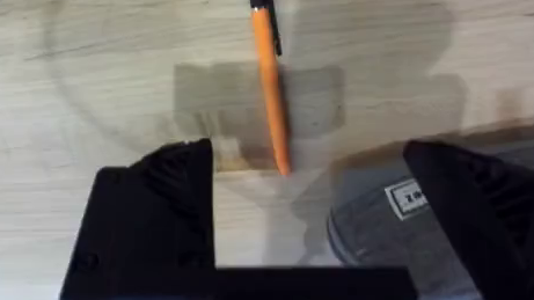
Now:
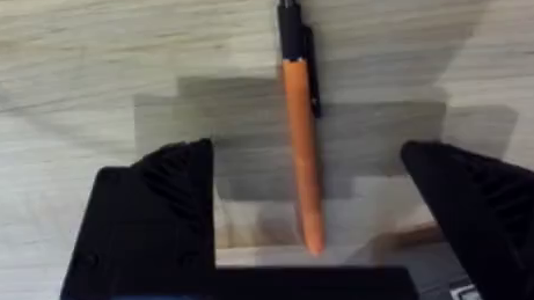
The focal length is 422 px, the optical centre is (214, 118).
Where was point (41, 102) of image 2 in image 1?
[78, 47]
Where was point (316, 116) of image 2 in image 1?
[278, 53]
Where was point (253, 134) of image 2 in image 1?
[232, 72]
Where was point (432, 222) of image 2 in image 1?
[377, 148]
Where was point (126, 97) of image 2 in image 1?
[138, 43]
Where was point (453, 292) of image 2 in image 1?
[386, 189]
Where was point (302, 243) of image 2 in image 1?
[275, 168]
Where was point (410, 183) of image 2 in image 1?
[356, 113]
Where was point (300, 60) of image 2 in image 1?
[263, 8]
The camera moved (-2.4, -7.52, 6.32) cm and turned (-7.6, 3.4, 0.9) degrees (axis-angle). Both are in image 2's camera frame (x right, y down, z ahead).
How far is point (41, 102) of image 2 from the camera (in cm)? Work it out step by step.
Match in image 1: (78, 47)
Lens distortion: small
Without the rotation = (78, 47) rotated by (7.6, -3.4, -0.9) degrees = (43, -12)
Shift in y = -12 − 102 = -114 px
Pixels from centre = -12 − 118 = -130 px
Depth = (focal length × move down − pixels from centre × move ahead) / shift = (422 × (-7.52) − (-130) × 6.32) / (-114) = (-3173.44 − (-821.6)) / (-114) = -2351.84 / (-114) = 20.6 cm
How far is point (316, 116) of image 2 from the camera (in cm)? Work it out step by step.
Match in image 1: (278, 53)
Lens distortion: small
Without the rotation = (278, 53) rotated by (7.6, -3.4, -0.9) degrees = (253, -6)
Shift in y = -6 − 116 = -122 px
Pixels from centre = -6 − 118 = -124 px
Depth = (focal length × move down − pixels from centre × move ahead) / shift = (422 × (-7.52) − (-124) × 6.32) / (-122) = (-3173.44 − (-783.68)) / (-122) = -2389.76 / (-122) = 19.6 cm
